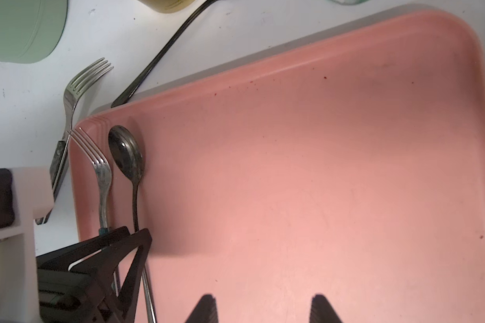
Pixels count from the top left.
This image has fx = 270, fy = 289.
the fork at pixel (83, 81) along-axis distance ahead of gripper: 0.221 metres
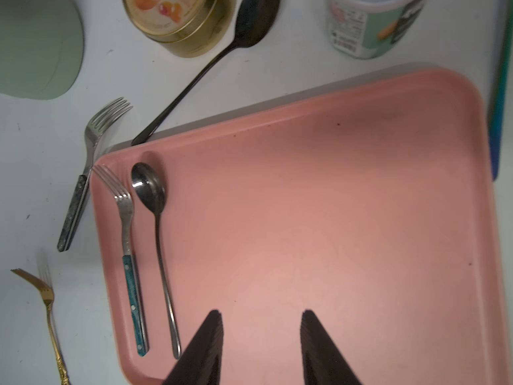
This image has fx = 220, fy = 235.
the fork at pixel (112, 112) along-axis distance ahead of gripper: 0.213 metres
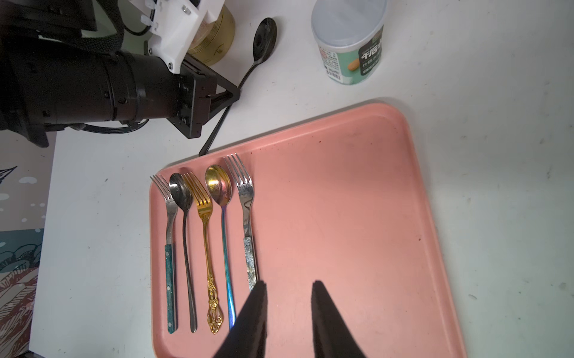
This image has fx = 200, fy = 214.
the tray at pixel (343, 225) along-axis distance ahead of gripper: 0.118 metres
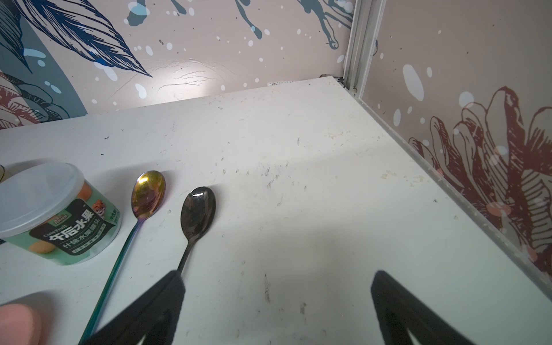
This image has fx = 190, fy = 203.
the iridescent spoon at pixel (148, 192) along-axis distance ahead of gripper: 0.124 metres
